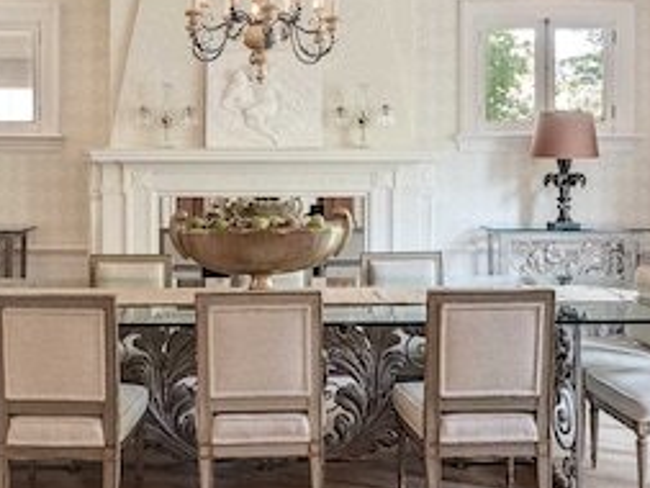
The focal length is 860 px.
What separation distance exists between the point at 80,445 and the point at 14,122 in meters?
3.71

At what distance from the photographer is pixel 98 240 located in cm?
566

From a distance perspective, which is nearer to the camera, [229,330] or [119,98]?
[229,330]

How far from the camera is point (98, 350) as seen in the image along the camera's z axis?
2847 mm

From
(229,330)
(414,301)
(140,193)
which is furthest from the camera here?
(140,193)

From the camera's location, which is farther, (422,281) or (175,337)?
(422,281)

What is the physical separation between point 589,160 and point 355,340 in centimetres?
352

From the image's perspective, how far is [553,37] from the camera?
20.4 ft

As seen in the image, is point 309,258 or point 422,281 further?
point 422,281

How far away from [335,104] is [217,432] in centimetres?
331

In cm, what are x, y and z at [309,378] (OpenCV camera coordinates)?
(-6, 45, 296)

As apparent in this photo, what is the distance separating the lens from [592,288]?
4.07m

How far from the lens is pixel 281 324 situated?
2899 millimetres

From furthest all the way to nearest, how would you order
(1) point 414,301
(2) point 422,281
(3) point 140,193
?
(3) point 140,193 → (2) point 422,281 → (1) point 414,301

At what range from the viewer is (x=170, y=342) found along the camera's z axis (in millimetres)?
3356

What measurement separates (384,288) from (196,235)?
0.99 metres

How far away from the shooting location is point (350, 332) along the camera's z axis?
11.1ft

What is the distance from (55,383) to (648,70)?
499cm

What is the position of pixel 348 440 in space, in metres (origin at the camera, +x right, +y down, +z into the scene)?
(0.08, 0.78, 3.50)

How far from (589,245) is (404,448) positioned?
9.64ft

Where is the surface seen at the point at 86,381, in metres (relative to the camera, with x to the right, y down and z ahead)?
(-0.81, 0.46, 2.87)

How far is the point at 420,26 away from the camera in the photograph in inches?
243

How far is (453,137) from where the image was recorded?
6.20m
